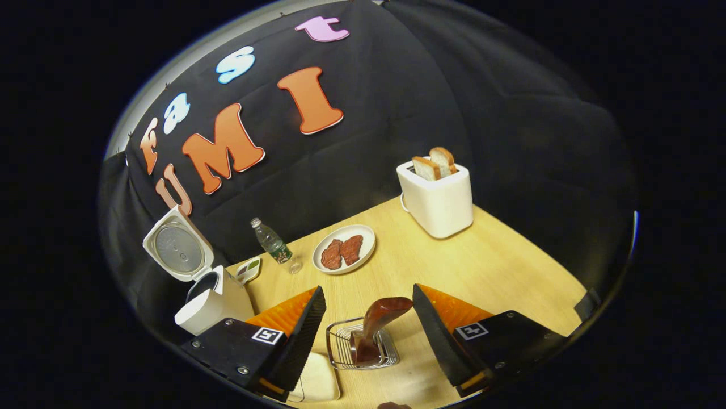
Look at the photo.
Q: Which one is more distant from the lens: pixel (261, 213) or pixel (284, 137)? Tell me briefly.
A: Of the two, pixel (261, 213) and pixel (284, 137), the farther is pixel (261, 213).
Q: Which of pixel (470, 242) and pixel (214, 237) is at the front, depth-wise? Tell me briefly.
A: Of pixel (214, 237) and pixel (470, 242), the one nearer the lens is pixel (470, 242).
Q: Estimate how far pixel (372, 197) lies from pixel (214, 237) in the physical scene. Answer in centimeters. Tell me briefly.
A: The segment joining pixel (214, 237) and pixel (372, 197) has a length of 83.0cm.
Q: Based on this photo, what's the distance between pixel (239, 306) and pixel (446, 301) (centimeters)? Tell me briefly.
A: The distance of pixel (239, 306) from pixel (446, 301) is about 47.9cm.
